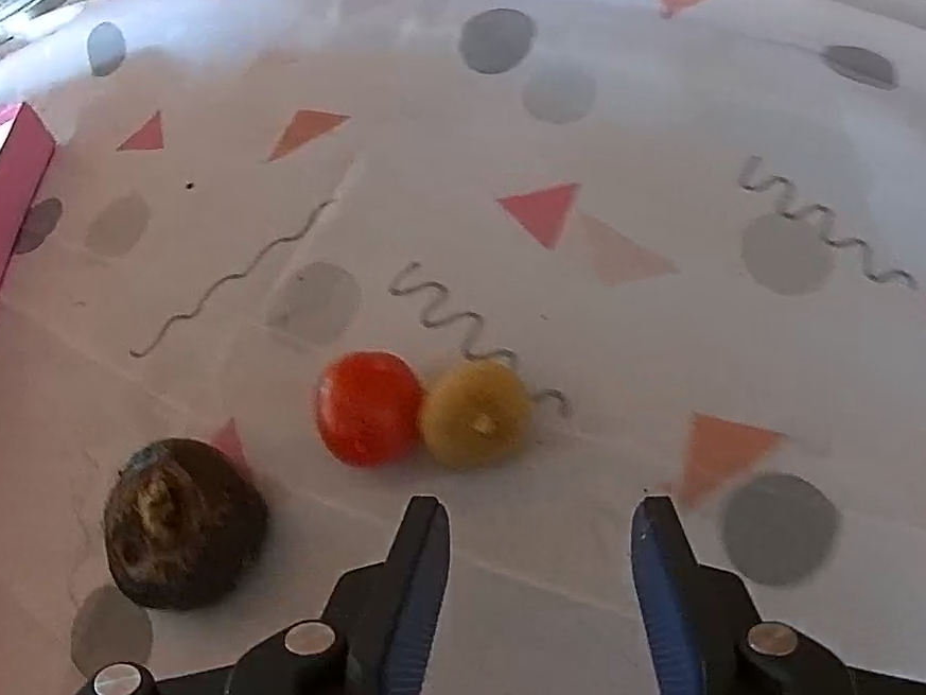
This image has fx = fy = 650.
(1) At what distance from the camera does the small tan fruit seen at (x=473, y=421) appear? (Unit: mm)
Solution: 153 millimeters.
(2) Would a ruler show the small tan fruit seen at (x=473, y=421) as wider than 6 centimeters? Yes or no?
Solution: No
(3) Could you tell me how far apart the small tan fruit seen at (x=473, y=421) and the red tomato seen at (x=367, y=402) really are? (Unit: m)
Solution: It comes to 0.027 meters.
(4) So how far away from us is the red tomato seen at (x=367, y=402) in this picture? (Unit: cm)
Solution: About 15.6 centimeters from the camera.
